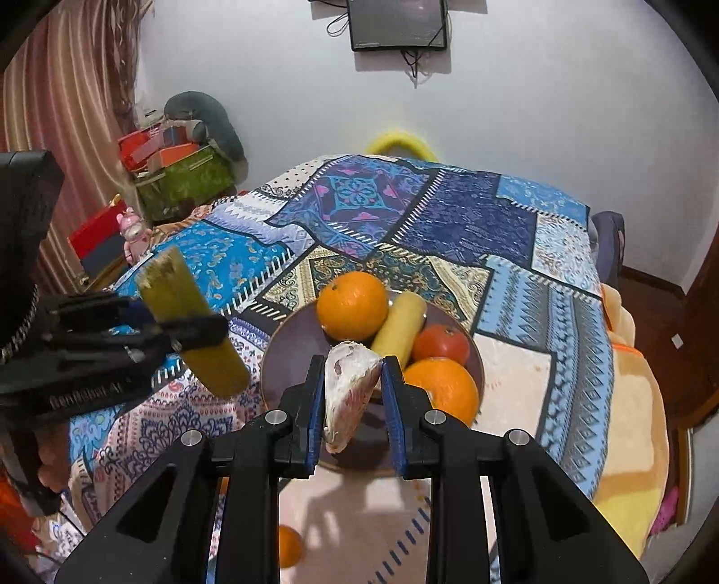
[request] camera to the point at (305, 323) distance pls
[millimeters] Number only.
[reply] 273
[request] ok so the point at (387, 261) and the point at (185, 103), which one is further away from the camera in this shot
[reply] point at (185, 103)
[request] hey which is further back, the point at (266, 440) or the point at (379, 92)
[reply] point at (379, 92)
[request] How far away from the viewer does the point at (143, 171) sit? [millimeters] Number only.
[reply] 1084
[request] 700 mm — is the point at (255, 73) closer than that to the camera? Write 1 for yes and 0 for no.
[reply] 0
